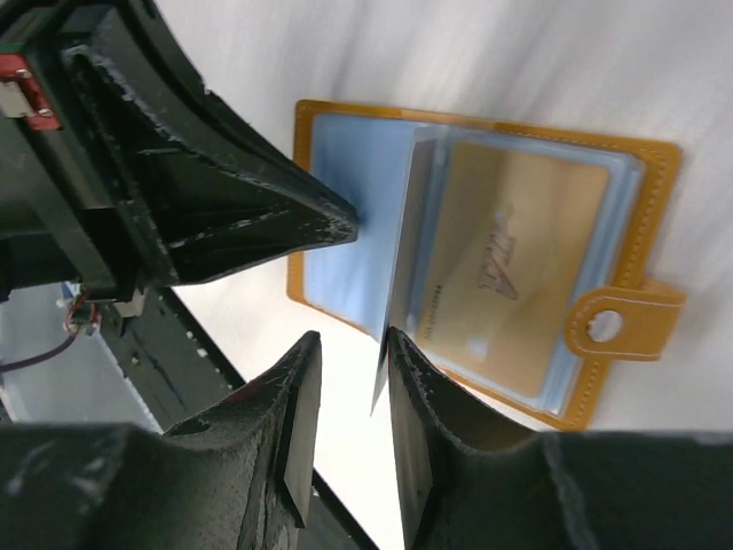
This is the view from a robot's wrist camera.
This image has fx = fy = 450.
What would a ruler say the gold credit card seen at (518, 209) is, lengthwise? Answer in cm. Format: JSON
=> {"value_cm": 8.6}
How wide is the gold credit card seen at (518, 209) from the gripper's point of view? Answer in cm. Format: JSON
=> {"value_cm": 5.5}
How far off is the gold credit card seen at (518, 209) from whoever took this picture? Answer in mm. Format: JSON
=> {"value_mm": 156}
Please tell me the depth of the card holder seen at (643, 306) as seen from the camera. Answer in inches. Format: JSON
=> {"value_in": 4.7}
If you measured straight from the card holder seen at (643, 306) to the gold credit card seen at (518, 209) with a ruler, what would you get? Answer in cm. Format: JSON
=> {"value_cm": 5.3}
